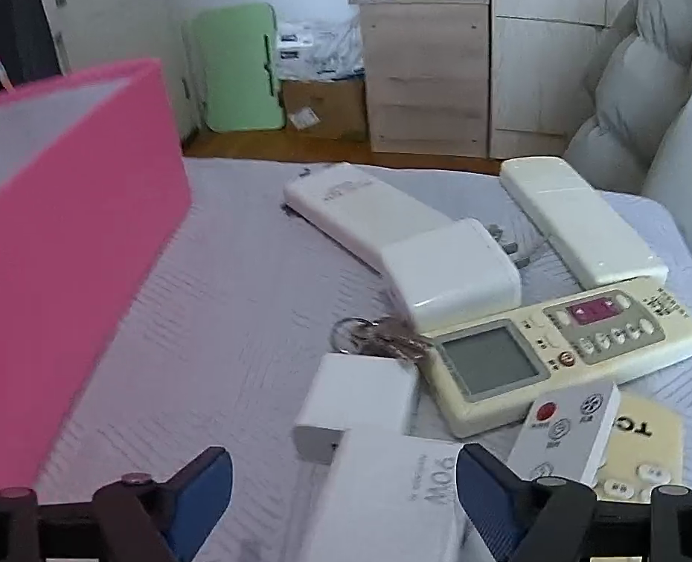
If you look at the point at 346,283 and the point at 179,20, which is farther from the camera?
the point at 179,20

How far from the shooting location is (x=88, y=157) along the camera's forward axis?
0.25m

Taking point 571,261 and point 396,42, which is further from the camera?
point 396,42

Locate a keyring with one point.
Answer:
[379,334]

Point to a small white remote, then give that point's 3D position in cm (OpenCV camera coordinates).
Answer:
[565,431], at (7.8, 5.2, 18.1)

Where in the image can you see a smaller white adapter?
[356,401]

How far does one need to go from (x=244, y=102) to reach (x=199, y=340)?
90.54 inches

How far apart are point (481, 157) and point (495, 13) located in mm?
562

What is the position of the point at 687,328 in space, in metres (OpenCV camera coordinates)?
(0.164, 0.019, 0.230)

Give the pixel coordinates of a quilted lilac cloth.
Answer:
(234, 301)

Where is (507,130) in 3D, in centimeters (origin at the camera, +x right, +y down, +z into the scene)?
(58.2, -55.5, 191.0)

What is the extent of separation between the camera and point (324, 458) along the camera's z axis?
20.6 centimetres

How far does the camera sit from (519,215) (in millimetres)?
343

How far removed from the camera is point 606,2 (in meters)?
1.51

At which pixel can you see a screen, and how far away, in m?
[491, 360], 0.225 m

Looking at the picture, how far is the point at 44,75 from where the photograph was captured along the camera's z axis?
862 mm

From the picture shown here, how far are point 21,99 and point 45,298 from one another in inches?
8.87

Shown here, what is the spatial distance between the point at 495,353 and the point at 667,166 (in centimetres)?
52.6

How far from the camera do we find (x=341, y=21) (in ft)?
6.67

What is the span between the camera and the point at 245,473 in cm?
20.7

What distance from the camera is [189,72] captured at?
2.35m

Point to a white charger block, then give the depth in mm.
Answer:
[390, 520], 159 mm

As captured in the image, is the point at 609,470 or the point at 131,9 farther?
the point at 131,9
